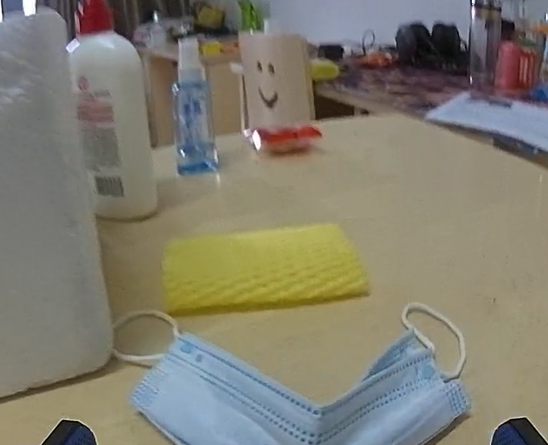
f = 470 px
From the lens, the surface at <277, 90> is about 1.043 m away.
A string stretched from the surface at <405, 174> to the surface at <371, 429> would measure 0.328 m.
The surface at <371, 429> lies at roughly 0.148 m from the camera.
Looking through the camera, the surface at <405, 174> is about 0.441 m away.
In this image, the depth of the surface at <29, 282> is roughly 0.175 m.
